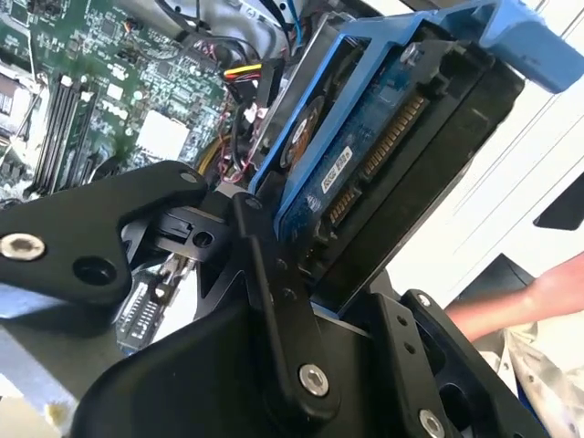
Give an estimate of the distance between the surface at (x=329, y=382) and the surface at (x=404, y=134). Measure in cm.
6.1
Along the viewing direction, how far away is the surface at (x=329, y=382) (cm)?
6.6
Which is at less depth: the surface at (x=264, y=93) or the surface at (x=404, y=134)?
surface at (x=404, y=134)
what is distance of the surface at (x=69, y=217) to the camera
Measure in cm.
7.3
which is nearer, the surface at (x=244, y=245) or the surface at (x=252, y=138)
surface at (x=244, y=245)
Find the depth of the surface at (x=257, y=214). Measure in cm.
10.8
